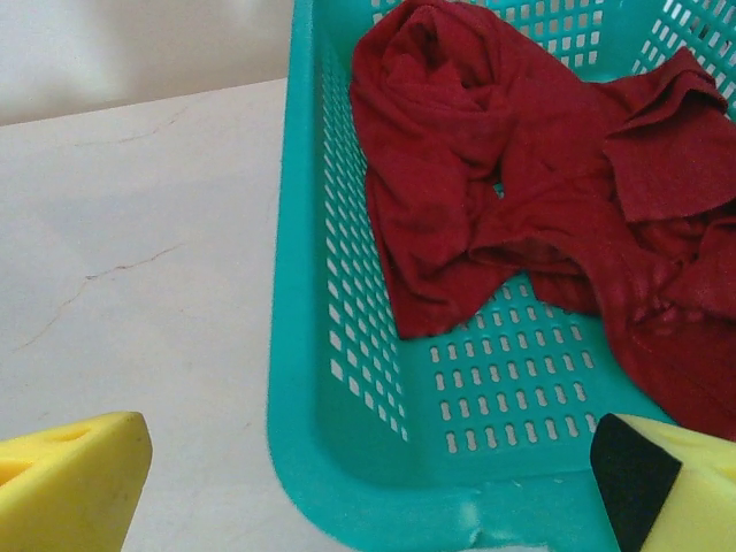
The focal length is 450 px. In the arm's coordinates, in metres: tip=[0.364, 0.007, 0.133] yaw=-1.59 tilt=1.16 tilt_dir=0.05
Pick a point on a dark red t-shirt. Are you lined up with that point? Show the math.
Dark red t-shirt: pixel (518, 196)
Where the gripper would land if lowered vertically: (415, 537)
Error right in the picture ≈ 0.069 m
Error up in the picture ≈ 0.160 m
Picture right, in the arm's axes = (cos(yaw), sin(yaw)) = (cos(-1.59), sin(-1.59)) = (-0.019, -1.000)
Picture up, in the arm's axes = (-sin(yaw), cos(yaw)) = (1.000, -0.019)
Move = error right × picture right + error up × picture up = 0.069 × (-0.019, -1.000) + 0.160 × (1.000, -0.019) = (0.159, -0.072) m
New position = tip + move = (0.364, 0.007) + (0.159, -0.072) = (0.523, -0.065) m
Length of the move = √(0.159² + (-0.072)²) = 0.175 m
Lined up (within 0.02 m)? 0.175 ≥ 0.02, so no
